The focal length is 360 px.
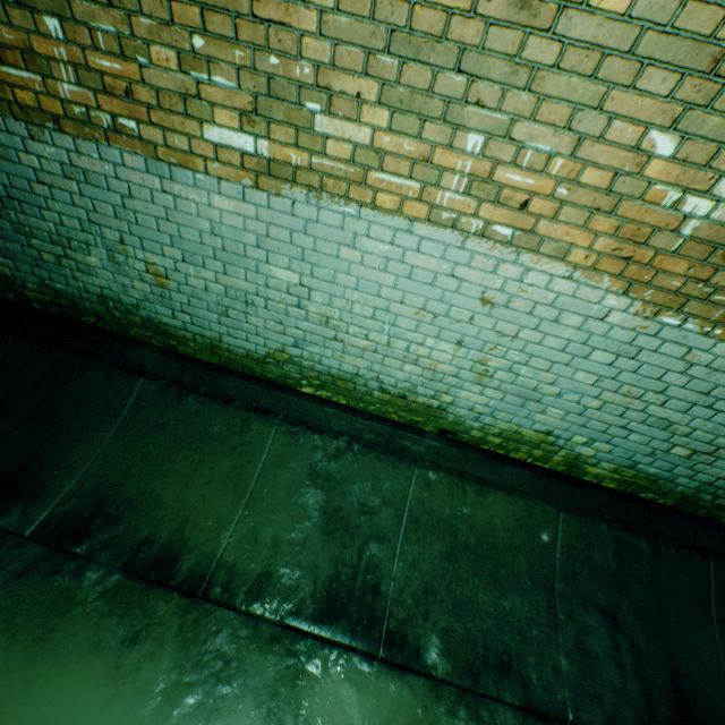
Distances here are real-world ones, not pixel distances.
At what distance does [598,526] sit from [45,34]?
4.84 m

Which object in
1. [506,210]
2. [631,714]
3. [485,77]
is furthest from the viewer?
[631,714]

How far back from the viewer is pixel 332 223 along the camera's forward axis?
7.09ft

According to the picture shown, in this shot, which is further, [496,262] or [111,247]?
[111,247]

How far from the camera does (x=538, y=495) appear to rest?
311 centimetres

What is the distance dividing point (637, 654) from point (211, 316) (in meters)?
4.03

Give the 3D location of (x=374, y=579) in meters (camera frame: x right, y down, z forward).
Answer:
(0.09, 1.59, 2.66)

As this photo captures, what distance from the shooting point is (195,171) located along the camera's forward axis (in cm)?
215

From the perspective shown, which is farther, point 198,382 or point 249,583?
point 198,382

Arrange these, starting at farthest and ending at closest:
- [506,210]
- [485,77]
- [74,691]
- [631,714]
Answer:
[631,714], [74,691], [506,210], [485,77]

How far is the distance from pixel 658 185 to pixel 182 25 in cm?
233

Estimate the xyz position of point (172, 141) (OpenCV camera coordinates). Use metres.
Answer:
(-1.08, -1.26, 2.07)

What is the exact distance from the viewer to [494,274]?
2131 millimetres

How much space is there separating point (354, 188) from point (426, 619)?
2.86 meters

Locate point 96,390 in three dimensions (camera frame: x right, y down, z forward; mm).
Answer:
(-2303, 241, 3143)

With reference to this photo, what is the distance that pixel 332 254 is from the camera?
7.50 ft

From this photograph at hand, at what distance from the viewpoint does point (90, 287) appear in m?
2.95

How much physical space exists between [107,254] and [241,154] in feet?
4.74

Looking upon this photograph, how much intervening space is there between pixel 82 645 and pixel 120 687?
357mm

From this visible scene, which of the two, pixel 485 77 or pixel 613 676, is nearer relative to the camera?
pixel 485 77

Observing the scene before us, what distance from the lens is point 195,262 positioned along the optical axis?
256cm

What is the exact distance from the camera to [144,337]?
10.4 ft

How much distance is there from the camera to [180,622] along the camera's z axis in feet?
7.80
